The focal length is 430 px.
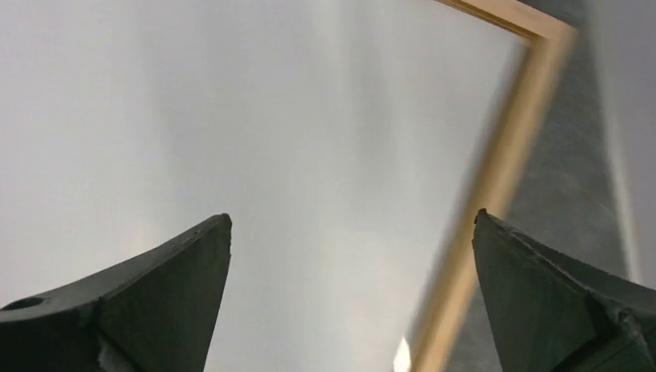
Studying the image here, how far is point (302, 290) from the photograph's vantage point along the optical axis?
0.991ft

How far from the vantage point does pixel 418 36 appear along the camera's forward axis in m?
0.289

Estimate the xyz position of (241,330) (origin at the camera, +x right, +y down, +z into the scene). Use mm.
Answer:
(-59, 100, 303)

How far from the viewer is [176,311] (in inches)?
4.19

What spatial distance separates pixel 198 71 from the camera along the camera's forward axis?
0.287 m

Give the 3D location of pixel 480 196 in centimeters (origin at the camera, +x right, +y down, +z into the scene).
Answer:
(10.8, 0.8, 29.7)

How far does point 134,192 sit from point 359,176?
0.151 m

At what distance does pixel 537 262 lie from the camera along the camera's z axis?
0.095 m

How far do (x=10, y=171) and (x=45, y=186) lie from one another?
2.3cm

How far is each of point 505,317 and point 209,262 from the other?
85mm

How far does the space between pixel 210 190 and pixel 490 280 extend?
21.1 centimetres

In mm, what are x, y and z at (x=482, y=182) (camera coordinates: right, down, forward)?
(109, -3, 297)

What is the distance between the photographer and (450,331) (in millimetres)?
297

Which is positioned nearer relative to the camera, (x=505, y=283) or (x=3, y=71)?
(x=505, y=283)

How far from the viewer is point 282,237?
29.9 cm

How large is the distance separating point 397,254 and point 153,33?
22.2 cm

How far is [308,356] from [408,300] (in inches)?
3.19

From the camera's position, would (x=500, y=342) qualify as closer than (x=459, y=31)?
Yes

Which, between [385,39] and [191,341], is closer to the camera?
[191,341]

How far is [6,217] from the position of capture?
0.292 meters

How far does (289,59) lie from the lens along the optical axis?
0.288 meters
